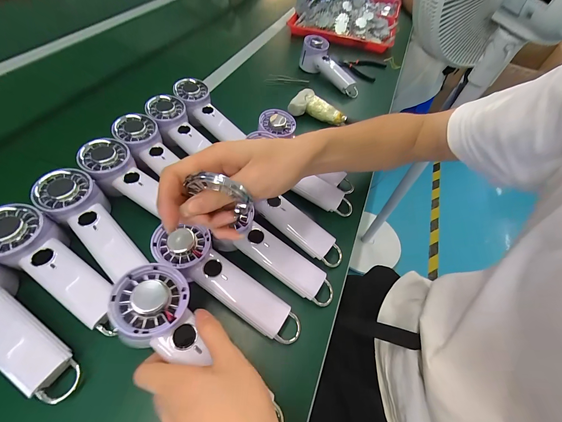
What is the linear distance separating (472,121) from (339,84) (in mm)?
402

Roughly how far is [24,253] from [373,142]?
1.401 ft

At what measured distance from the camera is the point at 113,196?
14.47 inches

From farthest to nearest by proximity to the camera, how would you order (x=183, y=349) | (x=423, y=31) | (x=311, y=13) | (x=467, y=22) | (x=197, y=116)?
(x=311, y=13) > (x=423, y=31) > (x=467, y=22) > (x=197, y=116) > (x=183, y=349)

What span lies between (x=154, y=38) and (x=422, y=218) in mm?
1483

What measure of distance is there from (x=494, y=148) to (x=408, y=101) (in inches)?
49.15

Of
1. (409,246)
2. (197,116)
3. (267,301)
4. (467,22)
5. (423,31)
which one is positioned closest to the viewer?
(267,301)

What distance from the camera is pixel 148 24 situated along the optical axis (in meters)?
1.013

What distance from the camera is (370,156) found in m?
0.323

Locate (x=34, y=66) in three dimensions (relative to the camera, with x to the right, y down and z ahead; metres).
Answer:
(-0.627, -0.369, 0.620)

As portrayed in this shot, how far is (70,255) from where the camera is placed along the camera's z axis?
288 millimetres

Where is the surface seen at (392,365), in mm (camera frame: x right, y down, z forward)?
(159, 220, 347)

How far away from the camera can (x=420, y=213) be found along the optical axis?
118.1 centimetres

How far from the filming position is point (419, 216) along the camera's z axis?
1.182 meters

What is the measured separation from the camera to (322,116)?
50.9cm

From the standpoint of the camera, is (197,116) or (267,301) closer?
(267,301)

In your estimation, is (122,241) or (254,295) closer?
(254,295)

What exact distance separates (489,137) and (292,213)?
0.235m

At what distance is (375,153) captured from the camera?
326 mm

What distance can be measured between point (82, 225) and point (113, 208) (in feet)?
0.246

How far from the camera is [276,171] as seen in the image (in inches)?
8.03

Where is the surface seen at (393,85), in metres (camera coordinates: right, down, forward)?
(0.320, -0.357, 0.694)

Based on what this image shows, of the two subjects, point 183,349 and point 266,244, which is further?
point 266,244
